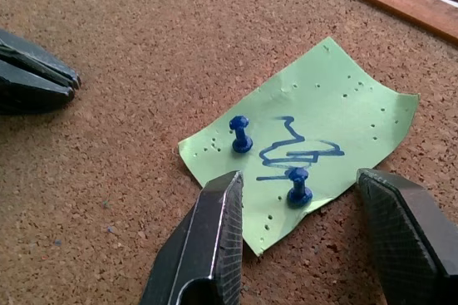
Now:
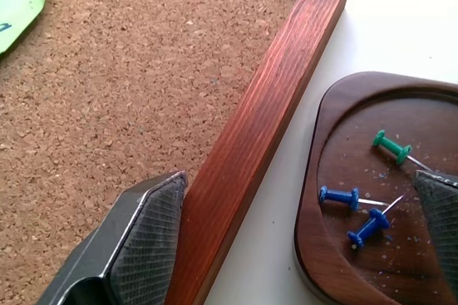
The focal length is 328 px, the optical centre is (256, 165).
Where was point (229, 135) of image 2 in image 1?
out of view
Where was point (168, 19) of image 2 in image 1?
out of view
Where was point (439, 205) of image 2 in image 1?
on the gripper
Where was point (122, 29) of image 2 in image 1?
out of view
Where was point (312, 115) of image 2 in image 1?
out of view
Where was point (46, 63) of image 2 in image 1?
hidden
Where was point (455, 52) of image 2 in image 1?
out of view
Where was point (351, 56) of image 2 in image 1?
out of view
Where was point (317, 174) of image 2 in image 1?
out of view
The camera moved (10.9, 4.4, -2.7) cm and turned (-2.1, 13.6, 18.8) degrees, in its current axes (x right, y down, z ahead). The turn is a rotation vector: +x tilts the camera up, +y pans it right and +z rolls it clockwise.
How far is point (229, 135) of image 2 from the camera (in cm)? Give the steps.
In image 1: out of view, so can't triangulate
Depth by eye ≈ 11.7 cm
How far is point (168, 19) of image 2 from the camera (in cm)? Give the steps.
In image 1: out of view, so can't triangulate
Depth by eye ≈ 14.7 cm
